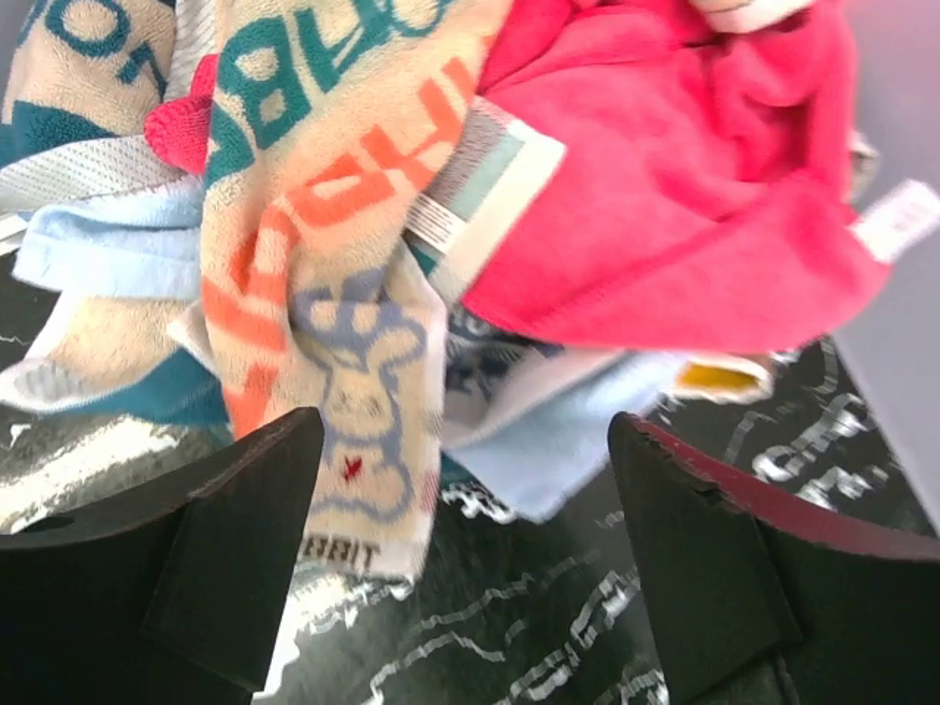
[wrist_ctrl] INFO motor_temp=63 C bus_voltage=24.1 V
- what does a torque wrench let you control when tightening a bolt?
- The tightening torque applied
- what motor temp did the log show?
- The log shows a motor temperature of 63 °C.
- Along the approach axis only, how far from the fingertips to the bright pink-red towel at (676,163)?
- 15.5 centimeters.
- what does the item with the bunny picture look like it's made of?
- Soft terry cloth fabric
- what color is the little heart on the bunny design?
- The heart is red.
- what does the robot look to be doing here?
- Picking up towels from a pile
